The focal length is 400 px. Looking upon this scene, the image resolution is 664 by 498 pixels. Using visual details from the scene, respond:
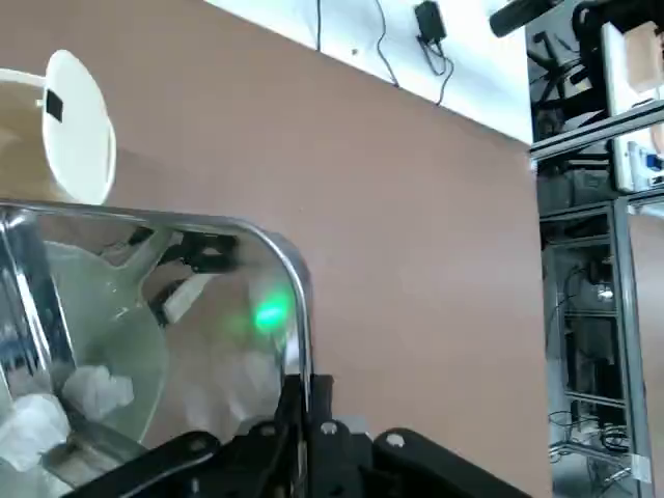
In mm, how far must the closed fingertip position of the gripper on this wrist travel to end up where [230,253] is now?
71

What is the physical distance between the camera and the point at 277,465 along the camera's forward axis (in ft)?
0.326

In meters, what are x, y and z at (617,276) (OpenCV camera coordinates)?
(1.365, 0.123, 1.912)

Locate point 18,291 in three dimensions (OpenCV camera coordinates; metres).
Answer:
(-0.156, 0.020, 0.197)

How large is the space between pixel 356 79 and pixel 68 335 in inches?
27.61

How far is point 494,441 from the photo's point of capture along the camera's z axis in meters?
0.890

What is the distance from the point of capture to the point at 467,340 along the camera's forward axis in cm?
87.5

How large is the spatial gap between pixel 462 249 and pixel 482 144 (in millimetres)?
288

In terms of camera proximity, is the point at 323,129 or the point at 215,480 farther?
the point at 323,129

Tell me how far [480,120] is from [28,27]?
2.923ft

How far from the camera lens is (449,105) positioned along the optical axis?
92.4cm

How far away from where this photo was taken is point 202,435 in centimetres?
10.6

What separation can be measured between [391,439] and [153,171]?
0.528 m

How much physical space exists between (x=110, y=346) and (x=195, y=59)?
51.1 centimetres

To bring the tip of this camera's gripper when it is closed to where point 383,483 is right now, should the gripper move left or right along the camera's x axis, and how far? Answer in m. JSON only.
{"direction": "right", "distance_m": 0.021}

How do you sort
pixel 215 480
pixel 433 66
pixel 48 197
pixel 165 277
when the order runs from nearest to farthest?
pixel 215 480
pixel 165 277
pixel 48 197
pixel 433 66

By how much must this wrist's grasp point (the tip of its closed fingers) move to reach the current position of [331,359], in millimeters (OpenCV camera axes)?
(5, 126, 511)

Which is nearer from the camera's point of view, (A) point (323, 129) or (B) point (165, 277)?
(B) point (165, 277)

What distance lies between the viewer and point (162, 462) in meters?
0.095

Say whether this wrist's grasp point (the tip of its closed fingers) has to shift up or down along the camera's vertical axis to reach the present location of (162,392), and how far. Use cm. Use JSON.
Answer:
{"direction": "down", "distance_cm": 2.0}

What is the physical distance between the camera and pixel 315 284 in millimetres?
666

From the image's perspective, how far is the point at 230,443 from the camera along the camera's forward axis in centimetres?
10.4

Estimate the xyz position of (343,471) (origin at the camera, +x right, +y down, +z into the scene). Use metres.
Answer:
(0.002, 0.047, 0.084)

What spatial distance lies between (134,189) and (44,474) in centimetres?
38.7

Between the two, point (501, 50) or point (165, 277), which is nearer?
point (165, 277)

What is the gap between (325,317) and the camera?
0.669m

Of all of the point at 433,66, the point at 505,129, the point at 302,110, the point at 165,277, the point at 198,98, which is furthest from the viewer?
the point at 505,129
